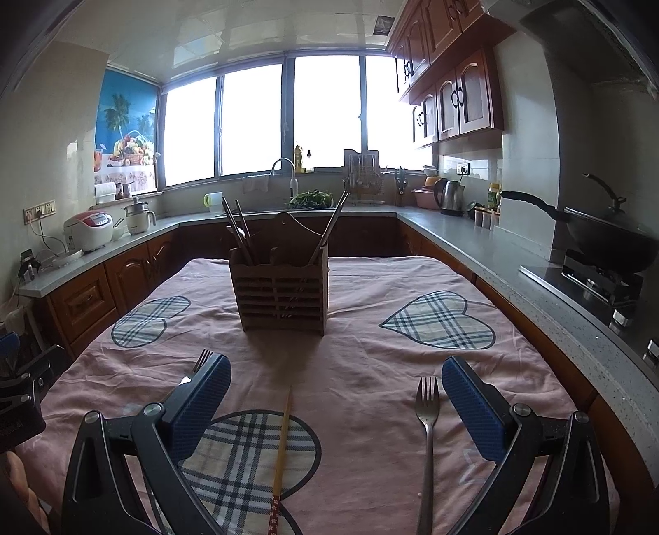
the yellow chopstick at (282, 448) camera depth: 20.5 cm
the wooden slatted utensil holder at (282, 290) depth: 37.4 cm
viewer distance to the pink cloth at (370, 350): 35.6 cm
camera distance the point at (300, 216) minus the point at (367, 293): 90.8 cm
farther target (the point at (533, 268), the point at (471, 449)): the point at (533, 268)
